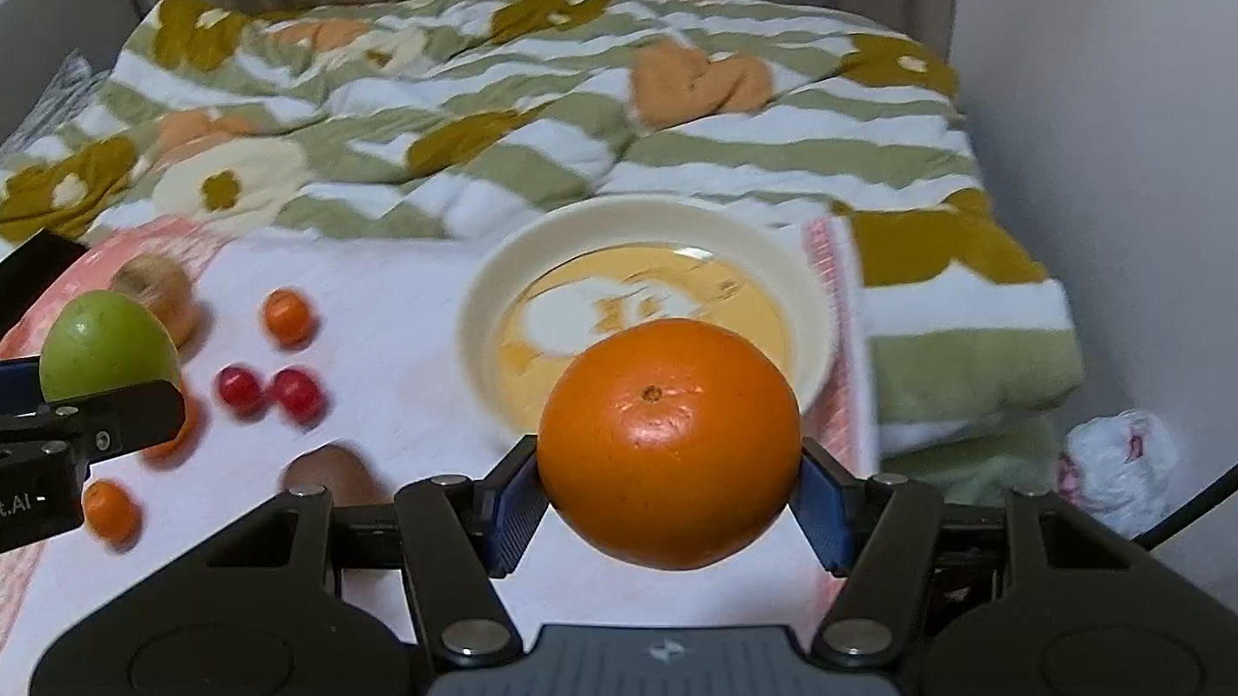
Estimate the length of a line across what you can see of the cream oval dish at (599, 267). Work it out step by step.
Real size ≈ 19.7 cm
Edges: (458, 328), (824, 293)
Size in the image = √((824 - 458)² + (328 - 293)²) = 368 px
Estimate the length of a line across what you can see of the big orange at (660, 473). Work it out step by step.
Real size ≈ 4.9 cm
Edges: (636, 563), (703, 322)
Size in the image = √((703 - 636)² + (563 - 322)²) = 250 px
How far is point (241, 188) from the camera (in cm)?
78.8
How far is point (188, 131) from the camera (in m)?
0.871
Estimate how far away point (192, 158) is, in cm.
80.3
